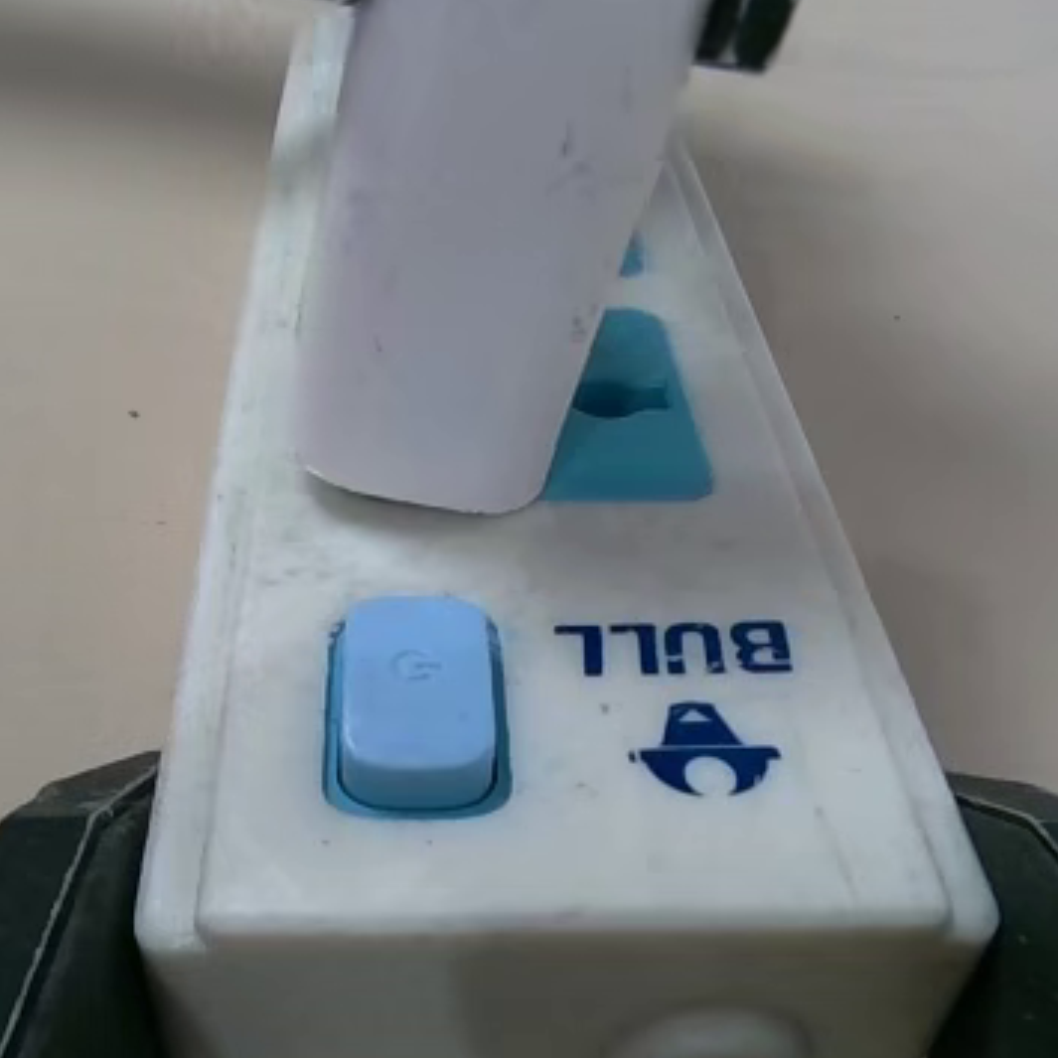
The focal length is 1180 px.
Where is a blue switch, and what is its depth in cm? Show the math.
Location: (412, 669)
Endpoints: (332, 704), (499, 704)
Size in the image = 499 - 332 = 167 px
Real size ~ 1.1 cm
Depth = focal length * real size / size in the image = 1180 * 1.1 / 167 = 7.8 cm
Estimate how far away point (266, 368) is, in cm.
11.1
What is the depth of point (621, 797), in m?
0.077
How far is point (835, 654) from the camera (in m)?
0.087
